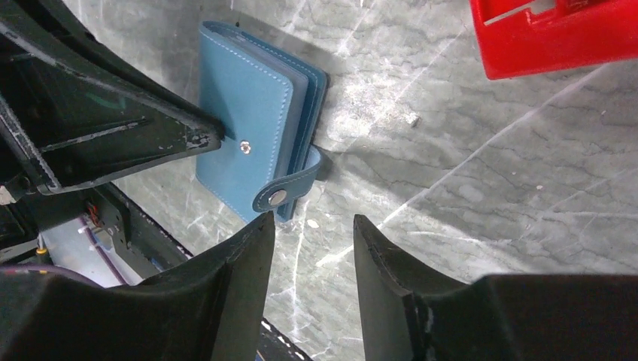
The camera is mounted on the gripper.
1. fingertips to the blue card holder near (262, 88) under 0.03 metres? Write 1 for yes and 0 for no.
0
